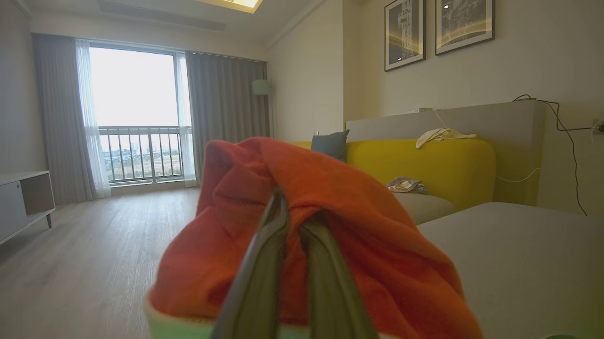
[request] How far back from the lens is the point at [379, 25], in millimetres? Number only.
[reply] 2253
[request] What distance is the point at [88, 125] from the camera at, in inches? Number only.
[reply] 105.8
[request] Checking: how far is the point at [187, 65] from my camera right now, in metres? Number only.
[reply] 3.200
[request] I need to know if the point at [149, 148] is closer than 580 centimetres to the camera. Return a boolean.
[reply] true
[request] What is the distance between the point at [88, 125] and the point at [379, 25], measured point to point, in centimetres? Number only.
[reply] 345.0
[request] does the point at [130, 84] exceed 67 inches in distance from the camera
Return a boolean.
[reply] true
